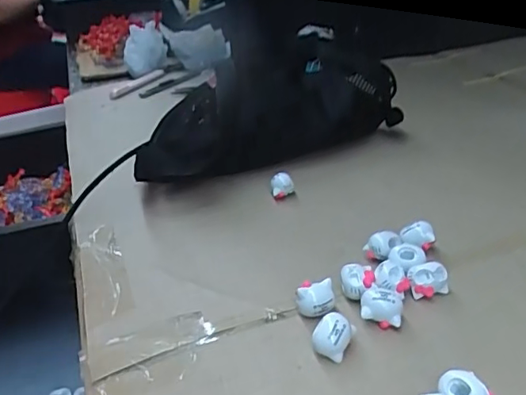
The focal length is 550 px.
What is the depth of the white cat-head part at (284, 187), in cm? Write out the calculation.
Edges: (280, 172), (280, 199)
Real span ≈ 2.5 cm
Span in pixels = 199 − 172 = 27 px
Distance from the camera = focal length × real span ÷ span in pixels = 550 × 2.5 ÷ 27 = 50.9 cm
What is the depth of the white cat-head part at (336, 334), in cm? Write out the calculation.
Edges: (341, 314), (321, 355)
Real span ≈ 2.7 cm
Span in pixels = √((341 − 321)² + (355 − 314)²) = 46 px
Distance from the camera = focal length × real span ÷ span in pixels = 550 × 2.7 ÷ 46 = 32.3 cm
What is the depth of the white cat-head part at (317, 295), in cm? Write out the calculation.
Edges: (296, 306), (334, 293)
Real span ≈ 2.6 cm
Span in pixels = √((334 − 296)² + (306 − 293)²) = 40 px
Distance from the camera = focal length × real span ÷ span in pixels = 550 × 2.6 ÷ 40 = 35.8 cm
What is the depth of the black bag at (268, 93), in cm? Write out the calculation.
Edges: (135, 159), (395, 80)
Real span ≈ 28.1 cm
Span in pixels = √((395 − 135)² + (159 − 80)²) = 272 px
Distance from the camera = focal length × real span ÷ span in pixels = 550 × 28.1 ÷ 272 = 56.8 cm
